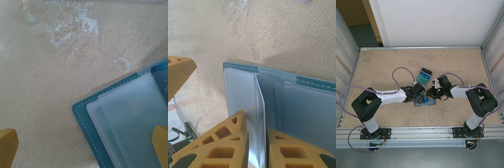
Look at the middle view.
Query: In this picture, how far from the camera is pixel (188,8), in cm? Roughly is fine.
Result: 23cm.
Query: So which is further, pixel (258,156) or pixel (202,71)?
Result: Pixel (202,71).
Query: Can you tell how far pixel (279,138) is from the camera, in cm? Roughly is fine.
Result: 8cm.
